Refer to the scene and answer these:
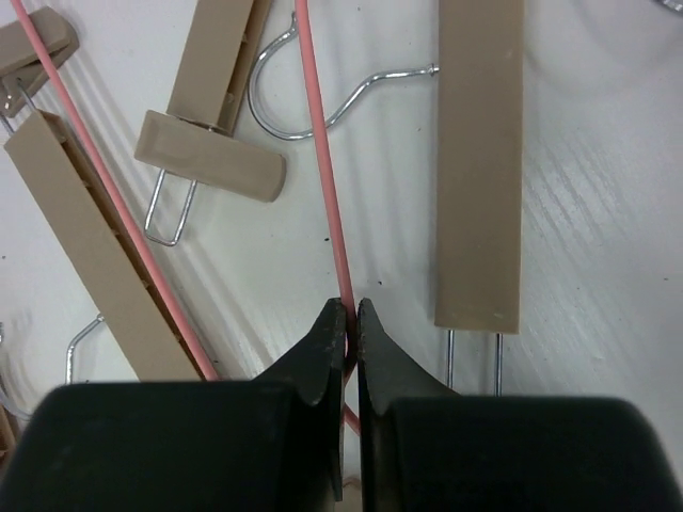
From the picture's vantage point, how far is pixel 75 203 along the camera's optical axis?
0.598 feet

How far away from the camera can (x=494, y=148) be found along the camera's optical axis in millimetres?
139

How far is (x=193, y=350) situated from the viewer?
171 mm

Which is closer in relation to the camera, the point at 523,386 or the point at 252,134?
the point at 523,386

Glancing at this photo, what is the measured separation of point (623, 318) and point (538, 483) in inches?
5.54

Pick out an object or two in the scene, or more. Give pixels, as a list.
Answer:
- pink wire hanger (320, 160)

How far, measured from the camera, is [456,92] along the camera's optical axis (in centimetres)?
14.2

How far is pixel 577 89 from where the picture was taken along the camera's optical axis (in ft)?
0.475

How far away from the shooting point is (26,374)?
0.679 ft

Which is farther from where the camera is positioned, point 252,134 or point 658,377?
point 252,134

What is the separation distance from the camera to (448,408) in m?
0.032

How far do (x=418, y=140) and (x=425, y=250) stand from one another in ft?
0.138

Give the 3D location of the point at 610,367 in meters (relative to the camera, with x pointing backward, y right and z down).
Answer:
(-0.144, 0.092, 0.039)

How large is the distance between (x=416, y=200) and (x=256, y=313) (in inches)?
3.18

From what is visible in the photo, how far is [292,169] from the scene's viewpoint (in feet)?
0.560

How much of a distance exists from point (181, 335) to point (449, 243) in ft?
0.380

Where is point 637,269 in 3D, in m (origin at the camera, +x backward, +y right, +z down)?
(-0.141, 0.100, 0.004)

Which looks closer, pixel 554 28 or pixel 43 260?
pixel 554 28
